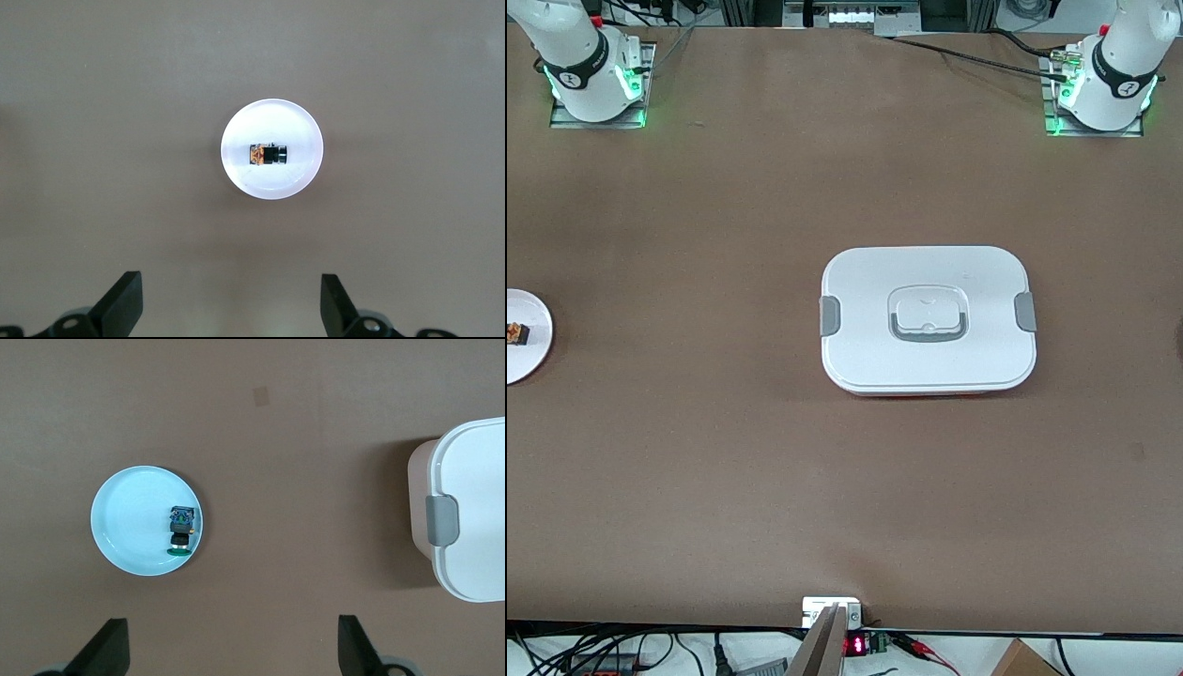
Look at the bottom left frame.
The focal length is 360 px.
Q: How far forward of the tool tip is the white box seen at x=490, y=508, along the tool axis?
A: Roughly 11.0 inches ahead of the tips.
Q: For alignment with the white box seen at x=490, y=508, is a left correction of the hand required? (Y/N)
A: N.
